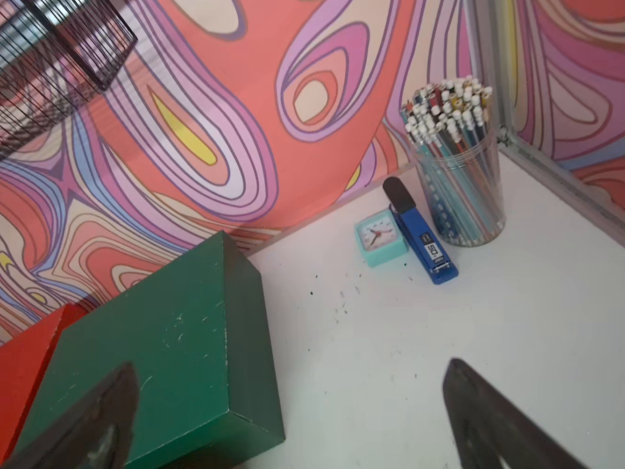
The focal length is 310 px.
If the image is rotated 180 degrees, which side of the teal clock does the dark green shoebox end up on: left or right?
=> right
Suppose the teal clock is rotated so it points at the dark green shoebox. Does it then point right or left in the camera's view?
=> left
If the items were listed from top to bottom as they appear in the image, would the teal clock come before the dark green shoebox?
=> yes
